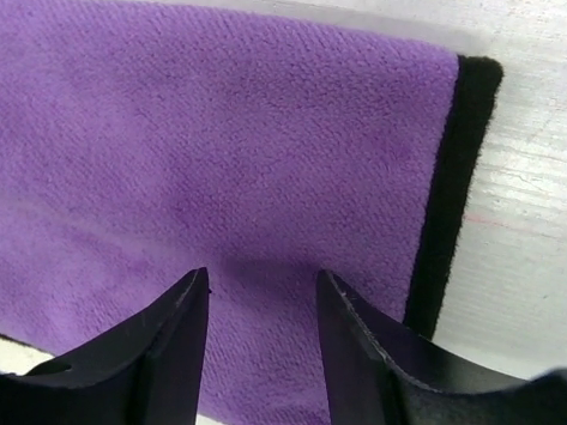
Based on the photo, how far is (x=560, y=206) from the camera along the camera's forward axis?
0.133 m

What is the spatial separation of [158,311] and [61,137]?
2.85 inches

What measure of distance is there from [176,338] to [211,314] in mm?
65

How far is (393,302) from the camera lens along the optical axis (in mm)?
145

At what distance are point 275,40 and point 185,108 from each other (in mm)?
32

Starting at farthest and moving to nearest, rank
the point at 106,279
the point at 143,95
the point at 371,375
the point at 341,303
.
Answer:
the point at 106,279 > the point at 143,95 > the point at 341,303 > the point at 371,375

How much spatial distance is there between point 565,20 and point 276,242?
93 millimetres

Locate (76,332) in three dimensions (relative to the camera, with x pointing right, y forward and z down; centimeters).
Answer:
(-7.9, 17.5, 4.6)

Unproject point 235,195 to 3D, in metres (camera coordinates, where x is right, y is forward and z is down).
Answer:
(-0.014, 0.140, -0.005)

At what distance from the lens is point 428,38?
0.123m

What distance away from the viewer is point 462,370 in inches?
2.92

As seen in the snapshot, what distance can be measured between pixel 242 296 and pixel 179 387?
0.193 feet

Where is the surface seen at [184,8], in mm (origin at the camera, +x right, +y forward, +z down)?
(-27, 128, -55)

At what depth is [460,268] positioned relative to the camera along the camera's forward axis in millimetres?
147

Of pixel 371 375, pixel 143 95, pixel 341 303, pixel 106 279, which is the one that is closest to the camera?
pixel 371 375

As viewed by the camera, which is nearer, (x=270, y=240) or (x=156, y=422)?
(x=156, y=422)

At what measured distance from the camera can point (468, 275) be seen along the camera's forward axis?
148 mm

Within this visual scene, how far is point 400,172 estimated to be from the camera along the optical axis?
0.425ft

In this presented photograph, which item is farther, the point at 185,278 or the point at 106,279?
the point at 106,279

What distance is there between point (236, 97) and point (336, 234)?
0.159ft

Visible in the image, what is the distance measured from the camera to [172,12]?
12.8cm

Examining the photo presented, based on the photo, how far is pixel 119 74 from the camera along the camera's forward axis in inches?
5.25

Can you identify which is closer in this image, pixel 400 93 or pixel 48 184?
pixel 400 93
